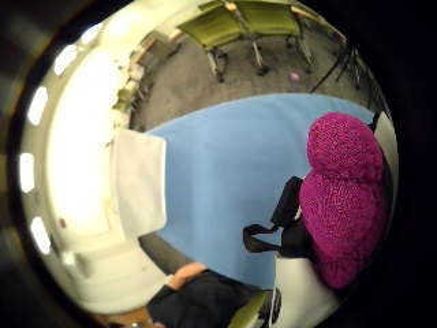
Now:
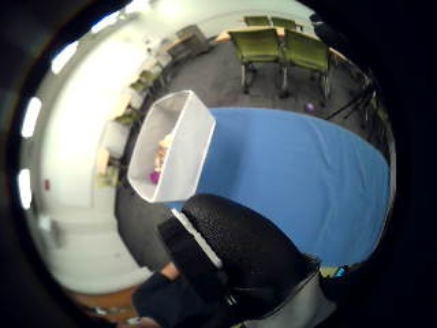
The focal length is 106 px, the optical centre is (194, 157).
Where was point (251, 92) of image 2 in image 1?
[227, 78]
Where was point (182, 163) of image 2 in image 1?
[134, 202]
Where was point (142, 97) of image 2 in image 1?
[128, 114]
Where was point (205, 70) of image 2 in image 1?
[178, 70]
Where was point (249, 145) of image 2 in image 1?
[196, 168]
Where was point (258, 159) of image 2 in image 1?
[208, 185]
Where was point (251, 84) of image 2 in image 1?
[225, 70]
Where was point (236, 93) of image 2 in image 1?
[212, 85]
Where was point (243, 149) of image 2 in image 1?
[192, 174]
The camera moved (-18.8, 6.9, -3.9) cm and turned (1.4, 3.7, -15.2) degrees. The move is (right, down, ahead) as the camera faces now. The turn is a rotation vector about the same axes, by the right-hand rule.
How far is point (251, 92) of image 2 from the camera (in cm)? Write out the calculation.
In image 1: (227, 78)
Lens distortion: too large to triangulate
Estimated depth ≈ 105.6 cm
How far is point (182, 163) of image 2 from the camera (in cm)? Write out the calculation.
In image 1: (134, 202)
Lens distortion: too large to triangulate
Estimated depth ≈ 29.2 cm
